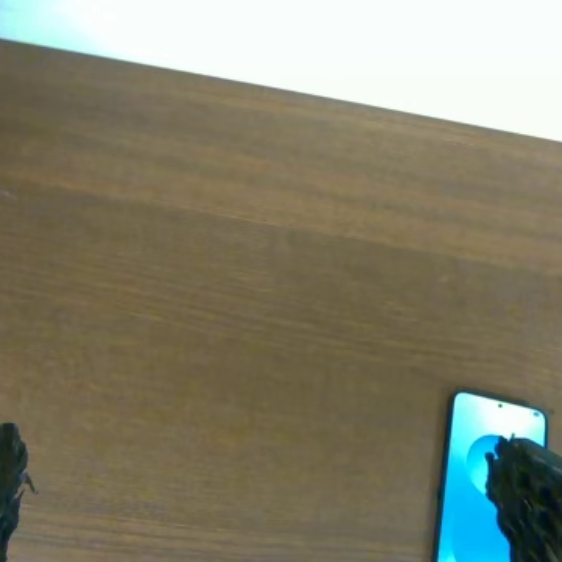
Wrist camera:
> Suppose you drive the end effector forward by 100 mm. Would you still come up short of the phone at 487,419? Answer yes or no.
yes
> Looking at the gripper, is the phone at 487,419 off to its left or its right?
right
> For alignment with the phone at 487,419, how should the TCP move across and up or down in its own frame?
right 168 mm and down 191 mm
